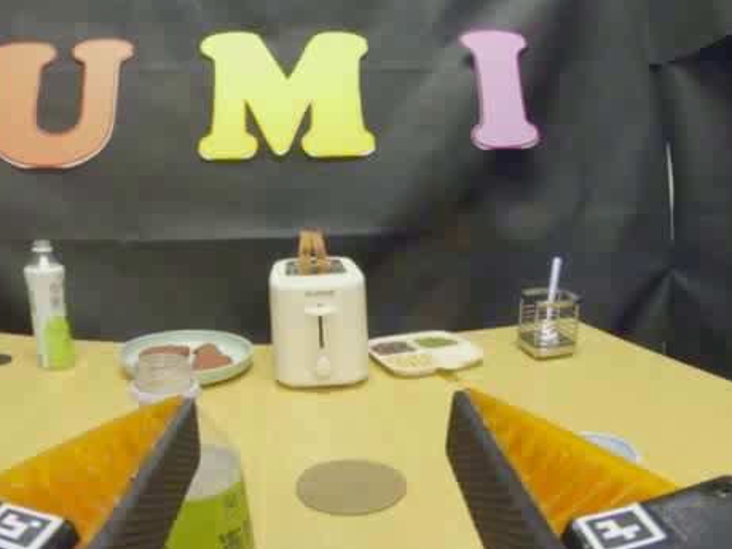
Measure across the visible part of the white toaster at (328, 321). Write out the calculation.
True size ≈ 12.1 cm
Endpoints: (272, 324), (366, 319)
Size in the image = √((366 − 272)² + (324 − 319)²) = 94 px
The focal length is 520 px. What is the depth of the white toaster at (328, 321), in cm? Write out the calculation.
Distance = focal length × true size / size in the image = 520 × 12.1 / 94 = 66.9 cm
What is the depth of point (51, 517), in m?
0.066
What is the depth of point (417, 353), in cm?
72.1
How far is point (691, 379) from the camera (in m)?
0.534
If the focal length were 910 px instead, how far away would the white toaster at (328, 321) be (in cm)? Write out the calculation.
Distance = focal length × true size / size in the image = 910 × 12.1 / 94 = 117.1 cm
